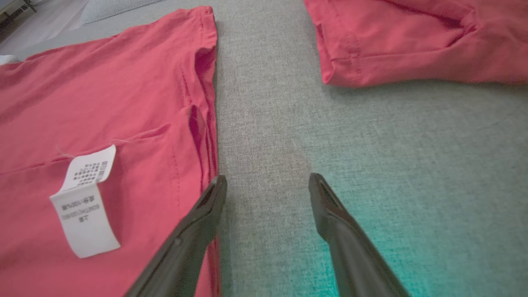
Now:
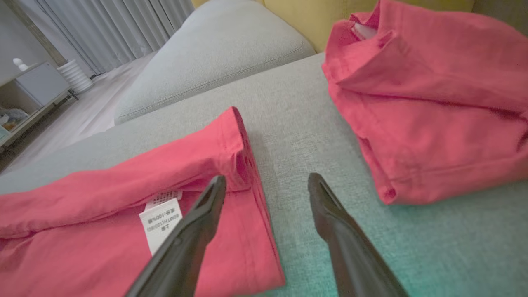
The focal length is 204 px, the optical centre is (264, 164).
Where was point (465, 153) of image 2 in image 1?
[401, 45]
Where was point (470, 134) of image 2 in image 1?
[412, 32]
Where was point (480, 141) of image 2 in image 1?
[418, 38]
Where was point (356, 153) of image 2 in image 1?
[315, 51]
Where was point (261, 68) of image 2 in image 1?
out of view
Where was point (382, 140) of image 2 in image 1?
[334, 27]
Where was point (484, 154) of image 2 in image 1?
[417, 47]
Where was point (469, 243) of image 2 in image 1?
[385, 121]
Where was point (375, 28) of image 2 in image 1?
out of view
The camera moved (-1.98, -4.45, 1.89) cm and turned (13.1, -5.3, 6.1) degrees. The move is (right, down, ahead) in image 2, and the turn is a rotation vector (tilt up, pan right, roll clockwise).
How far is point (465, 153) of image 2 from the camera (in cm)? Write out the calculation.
In image 1: (401, 45)
Lens distortion: too large to triangulate
Depth by eye: about 10.1 cm
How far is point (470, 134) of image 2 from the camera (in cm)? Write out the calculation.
In image 1: (412, 32)
Lens distortion: too large to triangulate
Depth by eye: about 10.6 cm
